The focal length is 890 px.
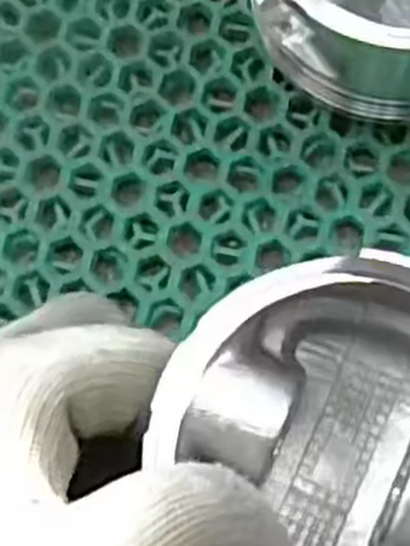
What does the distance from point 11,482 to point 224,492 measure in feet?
0.13

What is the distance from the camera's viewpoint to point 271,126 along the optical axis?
240 millimetres

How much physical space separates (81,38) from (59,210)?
50 millimetres

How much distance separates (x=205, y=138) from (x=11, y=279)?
0.06m

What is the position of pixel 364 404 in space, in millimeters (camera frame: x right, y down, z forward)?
(38, 32, 211)

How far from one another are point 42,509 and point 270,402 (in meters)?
0.05

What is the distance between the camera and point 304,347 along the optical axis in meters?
0.21

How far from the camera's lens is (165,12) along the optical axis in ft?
0.82

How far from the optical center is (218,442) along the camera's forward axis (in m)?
0.18

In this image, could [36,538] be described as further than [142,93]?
No

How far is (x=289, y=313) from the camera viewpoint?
206 millimetres

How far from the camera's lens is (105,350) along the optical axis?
6.92 inches

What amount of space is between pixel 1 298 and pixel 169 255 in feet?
0.15

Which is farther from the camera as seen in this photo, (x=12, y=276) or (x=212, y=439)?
(x=12, y=276)

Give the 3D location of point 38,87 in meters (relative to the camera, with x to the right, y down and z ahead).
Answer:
(-0.046, -0.051, 0.249)

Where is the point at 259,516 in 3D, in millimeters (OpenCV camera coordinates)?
(10, 45, 165)

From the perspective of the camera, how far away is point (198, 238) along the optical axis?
235 mm

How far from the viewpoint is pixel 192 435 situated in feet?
0.59

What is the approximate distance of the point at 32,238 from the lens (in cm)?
24.0

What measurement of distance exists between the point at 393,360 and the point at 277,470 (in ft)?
0.13

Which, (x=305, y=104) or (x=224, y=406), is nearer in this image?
(x=224, y=406)
